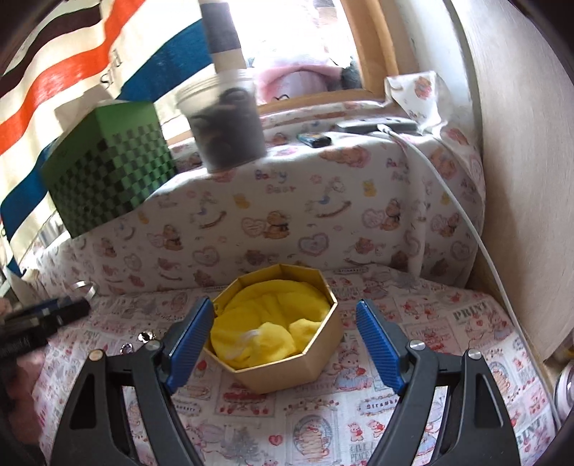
Question: which one closer to camera, point <313, 314> or point <375, 115>? Reply in plain English.
Answer: Checking point <313, 314> against point <375, 115>, the one with less depth is point <313, 314>.

Question: which one closer to camera, point <155, 120> or point <220, 342>? Reply in plain English.
Answer: Checking point <155, 120> against point <220, 342>, the one with less depth is point <220, 342>.

Question: which one closer to camera, point <190, 242> or point <201, 79>? Reply in plain English.
Answer: Checking point <190, 242> against point <201, 79>, the one with less depth is point <201, 79>.

Question: Checking: how far is point <350, 195> from my camera right now? Reply in plain English.
Answer: Point <350, 195> sits 20.9cm from the camera.

Question: How far is point <190, 242> from point <155, 120>? Reply in plain English.
Answer: A straight line from point <190, 242> to point <155, 120> would be 19.5cm long.

Question: Judging from the image, how far is point <201, 79> from point <313, 314>? Reply in plain English.
Answer: The distance of point <201, 79> from point <313, 314> is about 24.4cm.

Question: Taking depth into account, what's the distance between point <375, 115> and point <220, 342>? Reply in plain English.
Answer: Going straight from point <375, 115> to point <220, 342> covers 33.7cm.

